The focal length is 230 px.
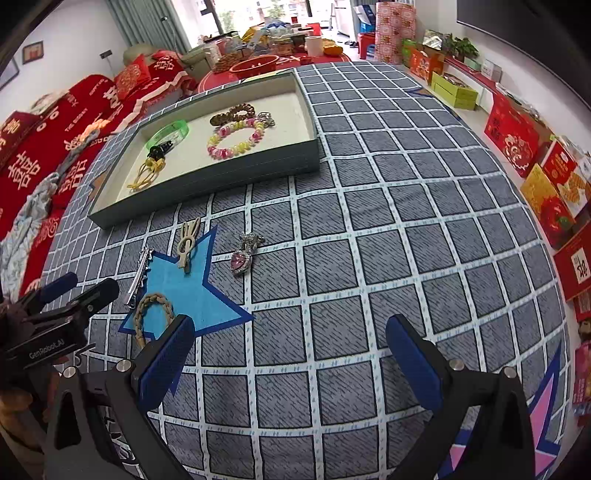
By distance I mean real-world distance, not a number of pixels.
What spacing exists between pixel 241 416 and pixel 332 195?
18.0 cm

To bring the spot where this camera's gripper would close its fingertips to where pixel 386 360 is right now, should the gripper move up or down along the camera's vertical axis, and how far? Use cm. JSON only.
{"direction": "down", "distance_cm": 3.0}

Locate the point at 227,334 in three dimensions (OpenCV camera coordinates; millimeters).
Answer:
(-43, 57, 146)

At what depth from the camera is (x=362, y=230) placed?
6.46 inches

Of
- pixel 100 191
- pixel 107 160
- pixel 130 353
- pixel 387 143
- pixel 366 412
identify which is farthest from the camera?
pixel 107 160

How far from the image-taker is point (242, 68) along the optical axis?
64.1 centimetres

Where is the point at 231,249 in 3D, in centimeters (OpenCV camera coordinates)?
(-4.6, -0.3, 17.8)

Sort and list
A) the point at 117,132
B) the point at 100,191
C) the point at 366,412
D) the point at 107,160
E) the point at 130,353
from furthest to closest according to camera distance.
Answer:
the point at 117,132, the point at 107,160, the point at 100,191, the point at 130,353, the point at 366,412

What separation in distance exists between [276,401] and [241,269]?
95 millimetres

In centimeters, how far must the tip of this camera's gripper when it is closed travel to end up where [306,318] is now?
1.7

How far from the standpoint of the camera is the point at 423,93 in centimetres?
24.9

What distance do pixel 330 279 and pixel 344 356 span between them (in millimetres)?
52

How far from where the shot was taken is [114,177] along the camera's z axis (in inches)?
10.05

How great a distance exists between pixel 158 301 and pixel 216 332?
6.0 centimetres

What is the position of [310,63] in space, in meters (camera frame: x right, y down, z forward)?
(0.084, -0.748, 0.668)

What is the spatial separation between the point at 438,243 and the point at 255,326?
0.147 meters

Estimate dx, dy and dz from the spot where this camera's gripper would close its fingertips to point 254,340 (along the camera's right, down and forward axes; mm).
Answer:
(-24, 22, 12)

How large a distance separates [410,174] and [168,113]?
1.245 ft

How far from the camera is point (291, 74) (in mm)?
268

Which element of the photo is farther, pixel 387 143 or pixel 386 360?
pixel 387 143

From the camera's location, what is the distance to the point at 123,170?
274 mm

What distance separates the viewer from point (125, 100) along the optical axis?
1.138 m

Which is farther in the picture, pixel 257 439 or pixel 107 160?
pixel 107 160

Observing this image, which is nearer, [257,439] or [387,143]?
[257,439]

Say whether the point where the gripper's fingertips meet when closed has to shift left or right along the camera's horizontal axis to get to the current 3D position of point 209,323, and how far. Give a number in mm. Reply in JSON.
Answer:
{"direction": "left", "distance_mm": 58}

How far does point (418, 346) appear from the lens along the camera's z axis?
7.5cm

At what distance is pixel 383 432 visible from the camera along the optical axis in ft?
0.317
